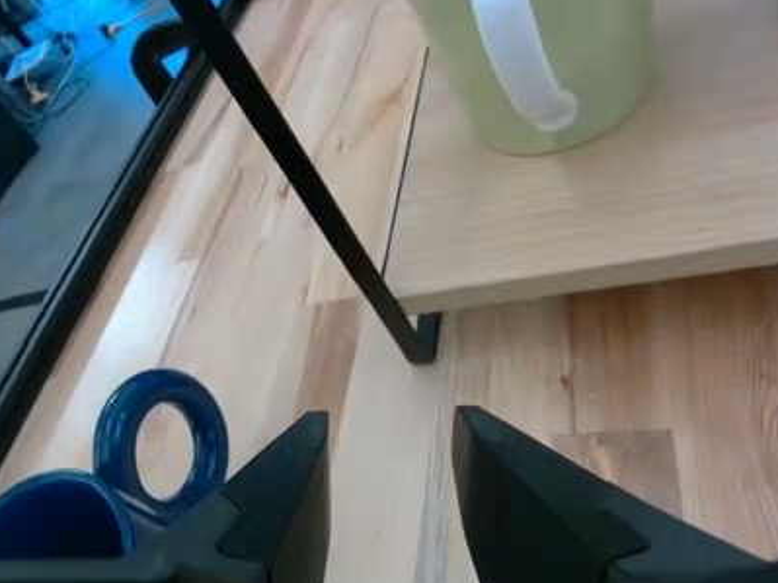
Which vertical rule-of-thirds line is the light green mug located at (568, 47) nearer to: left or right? right
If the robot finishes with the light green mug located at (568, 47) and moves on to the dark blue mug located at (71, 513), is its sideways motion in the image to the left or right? left
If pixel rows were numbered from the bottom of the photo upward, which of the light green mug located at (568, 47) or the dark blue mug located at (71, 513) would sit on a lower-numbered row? the dark blue mug
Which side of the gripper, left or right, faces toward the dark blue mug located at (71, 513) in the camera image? left
